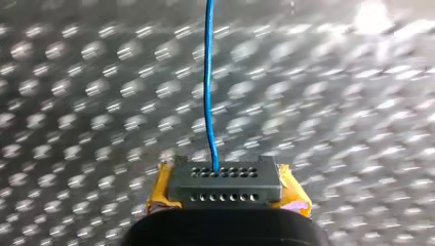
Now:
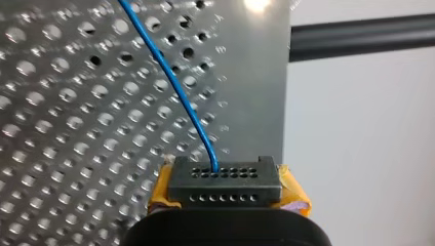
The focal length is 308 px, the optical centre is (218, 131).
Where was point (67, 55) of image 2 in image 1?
out of view
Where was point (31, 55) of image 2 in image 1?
out of view
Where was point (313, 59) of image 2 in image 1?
out of view
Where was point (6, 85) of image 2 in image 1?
out of view
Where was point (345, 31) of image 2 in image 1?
out of view
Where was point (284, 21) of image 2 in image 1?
out of view
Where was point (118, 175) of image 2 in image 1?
out of view
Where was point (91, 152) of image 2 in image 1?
out of view
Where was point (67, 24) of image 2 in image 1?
out of view
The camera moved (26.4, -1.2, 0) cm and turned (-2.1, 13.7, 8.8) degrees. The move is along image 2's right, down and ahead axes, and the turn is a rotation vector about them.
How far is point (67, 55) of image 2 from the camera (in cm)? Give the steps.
Match in image 1: out of view, so can't triangulate
Depth by eye: about 19.3 cm
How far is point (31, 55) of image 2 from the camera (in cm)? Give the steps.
Match in image 1: out of view, so can't triangulate
Depth by eye: about 18.9 cm
